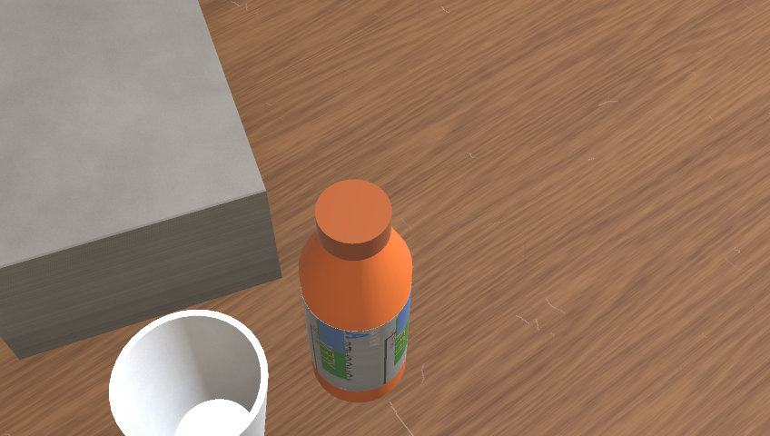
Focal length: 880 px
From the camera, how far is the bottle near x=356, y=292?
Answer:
The depth is 36cm.
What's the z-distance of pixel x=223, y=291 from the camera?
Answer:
47cm.
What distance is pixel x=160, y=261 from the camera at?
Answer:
It's about 43cm away.
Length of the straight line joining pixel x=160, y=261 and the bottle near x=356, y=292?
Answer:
Around 12cm.
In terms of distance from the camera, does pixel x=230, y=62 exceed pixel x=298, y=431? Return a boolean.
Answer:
True
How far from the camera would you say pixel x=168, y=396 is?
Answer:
It's roughly 42cm from the lens.
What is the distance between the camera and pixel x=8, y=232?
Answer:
I'd estimate 40cm.
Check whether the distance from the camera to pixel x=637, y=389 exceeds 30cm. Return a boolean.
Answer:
True
